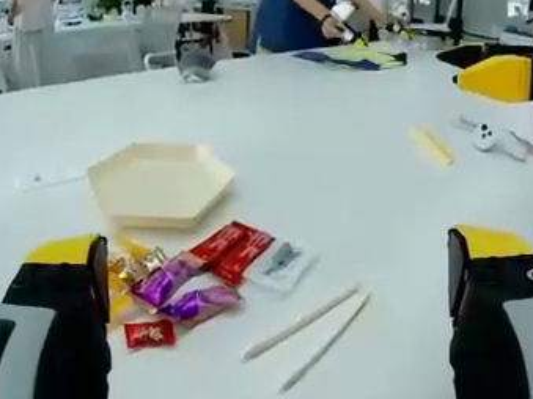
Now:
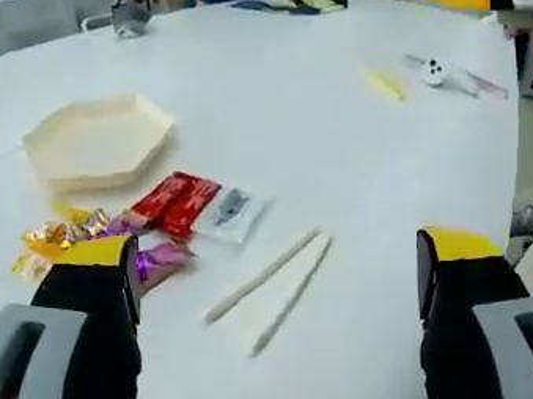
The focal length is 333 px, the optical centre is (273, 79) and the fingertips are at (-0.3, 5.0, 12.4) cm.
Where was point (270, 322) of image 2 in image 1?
[304, 362]
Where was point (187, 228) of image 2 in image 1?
[240, 274]
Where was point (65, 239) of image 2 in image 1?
[123, 271]
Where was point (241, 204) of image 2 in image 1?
[291, 258]
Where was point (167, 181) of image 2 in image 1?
[225, 229]
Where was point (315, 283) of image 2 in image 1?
[351, 332]
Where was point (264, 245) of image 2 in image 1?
[308, 295]
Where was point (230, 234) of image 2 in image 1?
[278, 283]
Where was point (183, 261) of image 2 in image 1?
[231, 303]
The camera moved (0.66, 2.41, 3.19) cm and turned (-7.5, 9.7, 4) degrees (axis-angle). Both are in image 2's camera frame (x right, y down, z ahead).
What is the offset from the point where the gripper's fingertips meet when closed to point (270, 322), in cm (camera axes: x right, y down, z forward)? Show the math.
In image 1: (304, 362)
Lens distortion: too large to triangulate
Depth by eye ≈ 20.1 cm
Right of the camera ≈ -0.2 cm
Down from the camera ≈ 18.2 cm
From the fingertips = (right, down, depth) - fingertips = (-0.2, 18.2, 20.1) - (-0.3, 5.0, 12.4) = (0.1, 13.2, 7.7) cm
Is that point where the fingertips would close? no
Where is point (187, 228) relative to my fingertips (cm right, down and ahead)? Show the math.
In image 1: (240, 274)
Lens distortion: too large to triangulate
Depth by eye ≈ 28.0 cm
Right of the camera ≈ -7.9 cm
Down from the camera ≈ 13.8 cm
From the fingertips = (right, down, depth) - fingertips = (-7.9, 13.8, 28.0) - (-0.3, 5.0, 12.4) = (-7.6, 8.8, 15.6) cm
Is that point where the fingertips would close? no
